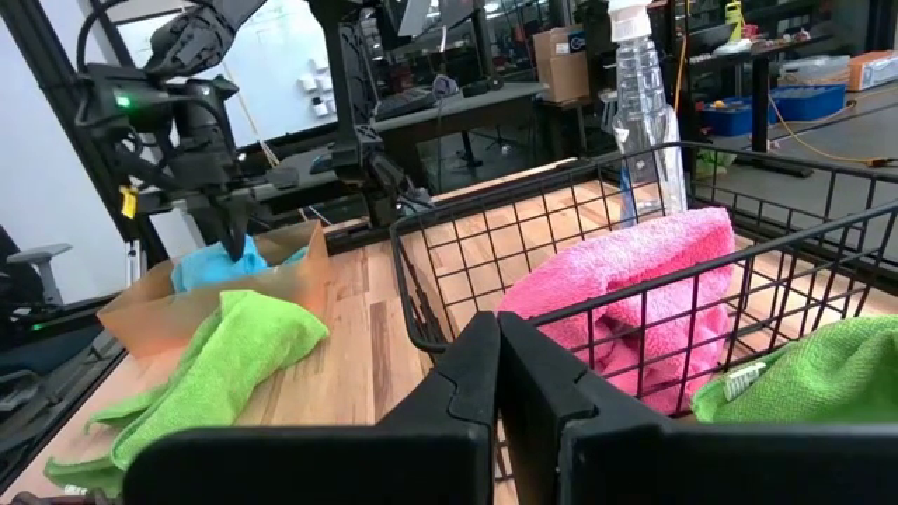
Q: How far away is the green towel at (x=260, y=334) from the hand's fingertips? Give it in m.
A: 0.370 m
